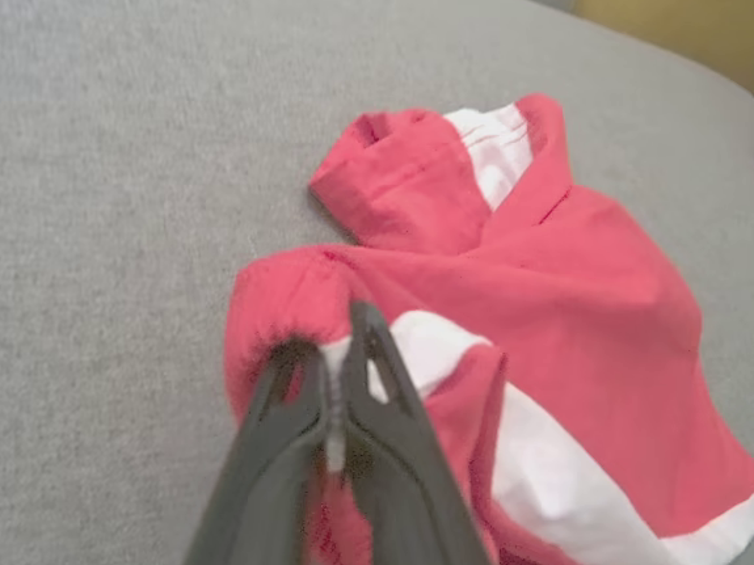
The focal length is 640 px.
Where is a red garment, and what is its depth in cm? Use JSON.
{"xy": [533, 298], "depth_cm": 19.7}
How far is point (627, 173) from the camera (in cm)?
37.3
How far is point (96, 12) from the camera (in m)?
0.249
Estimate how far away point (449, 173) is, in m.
0.253
